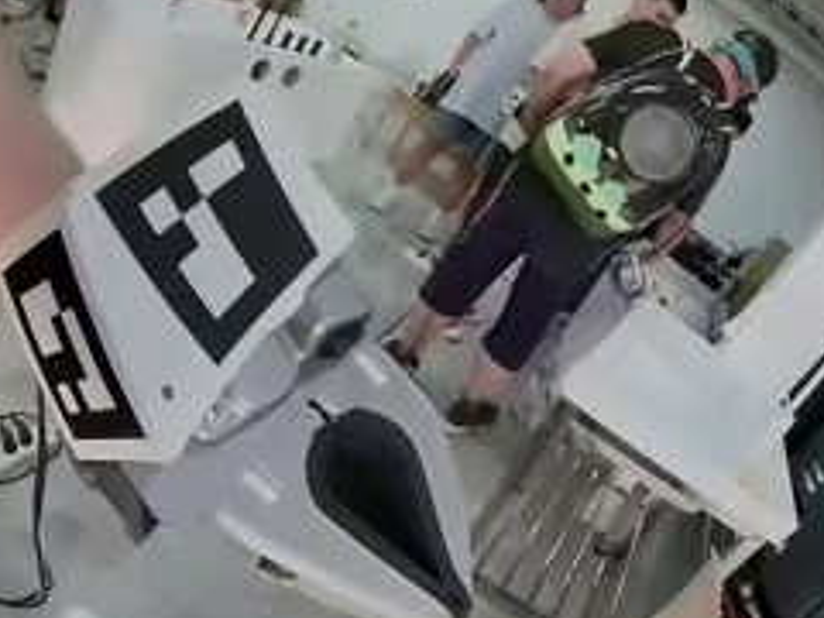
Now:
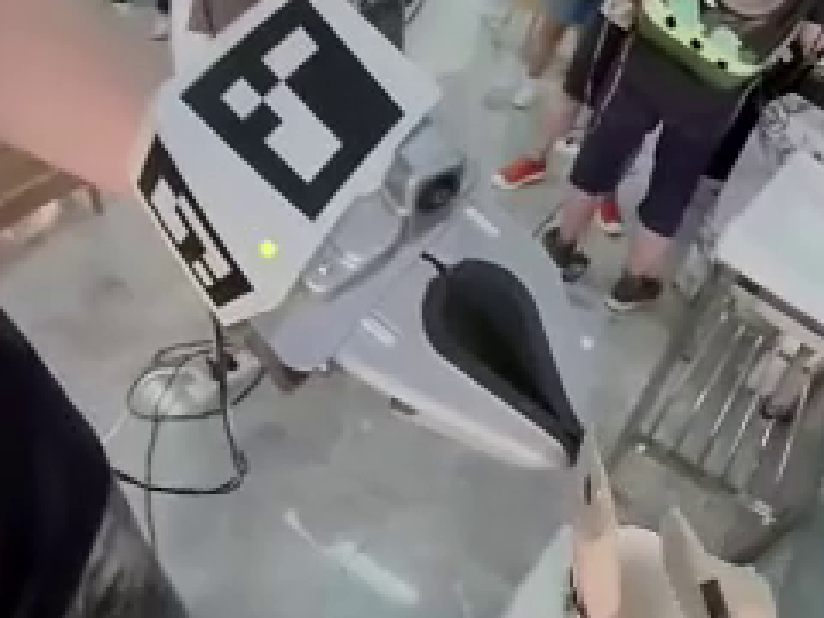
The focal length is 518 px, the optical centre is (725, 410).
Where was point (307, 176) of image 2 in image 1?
[216, 312]
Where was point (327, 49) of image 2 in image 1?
[253, 170]
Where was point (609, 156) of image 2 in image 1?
[464, 278]
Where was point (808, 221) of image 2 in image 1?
[651, 364]
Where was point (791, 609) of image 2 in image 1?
out of view
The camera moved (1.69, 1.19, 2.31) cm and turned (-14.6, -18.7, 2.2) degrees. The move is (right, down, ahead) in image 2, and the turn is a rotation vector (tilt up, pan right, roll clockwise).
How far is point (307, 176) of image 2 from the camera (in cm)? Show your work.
In image 1: (216, 312)
Lens distortion: too large to triangulate
Depth by eye ≈ 11.8 cm
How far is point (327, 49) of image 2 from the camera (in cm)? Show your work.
In image 1: (253, 170)
Lens distortion: too large to triangulate
Depth by eye ≈ 11.3 cm
